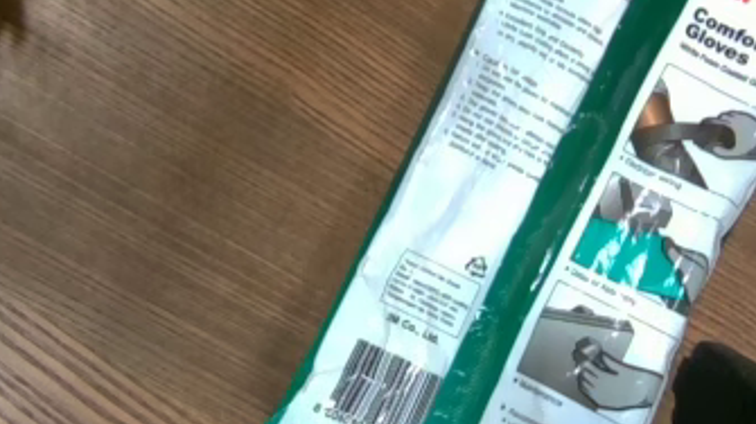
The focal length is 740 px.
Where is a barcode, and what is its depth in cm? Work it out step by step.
Position in the image: (384, 391)
Edge pixels: (341, 377), (425, 416)
Size in the image = sqrt((425 - 341)^2 + (416 - 377)^2) = 93 px
Actual size ≈ 3.5 cm
Distance from the camera = focal length * actual size / size in the image = 740 * 3.5 / 93 = 27.8 cm
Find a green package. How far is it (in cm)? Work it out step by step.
Position in the image: (459, 422)
Edge pixels: (422, 123), (712, 268)
Size in the image = sqrt((712 - 422)^2 + (268 - 123)^2) = 324 px
Actual size ≈ 12.3 cm
Distance from the camera = focal length * actual size / size in the image = 740 * 12.3 / 324 = 28.1 cm
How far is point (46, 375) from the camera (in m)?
0.280
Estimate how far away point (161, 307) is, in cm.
28.3
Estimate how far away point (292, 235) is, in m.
0.286
